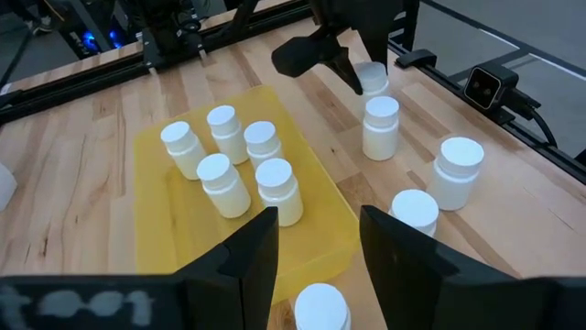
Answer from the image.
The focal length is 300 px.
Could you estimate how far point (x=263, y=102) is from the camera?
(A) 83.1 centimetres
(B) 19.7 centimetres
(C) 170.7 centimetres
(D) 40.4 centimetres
(D)
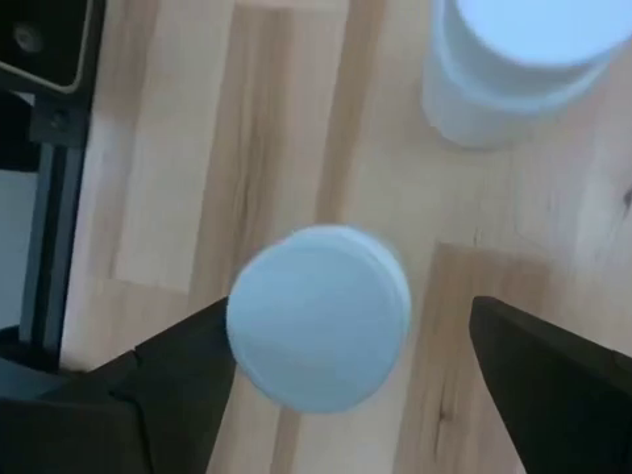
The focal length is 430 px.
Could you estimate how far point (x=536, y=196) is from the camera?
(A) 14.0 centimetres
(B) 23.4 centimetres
(A)
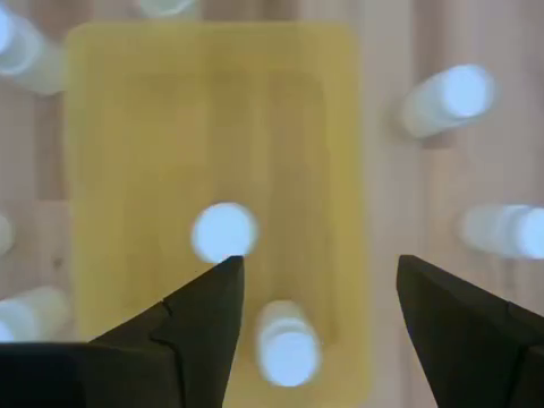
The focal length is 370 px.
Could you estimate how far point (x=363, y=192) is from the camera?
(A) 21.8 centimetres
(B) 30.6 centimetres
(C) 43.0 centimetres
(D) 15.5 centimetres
(B)
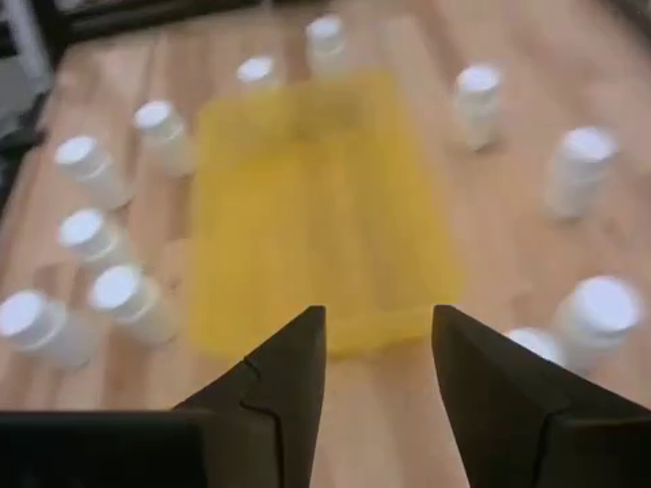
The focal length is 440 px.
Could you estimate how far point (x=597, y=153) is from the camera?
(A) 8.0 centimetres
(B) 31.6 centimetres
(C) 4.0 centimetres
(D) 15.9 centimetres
(B)
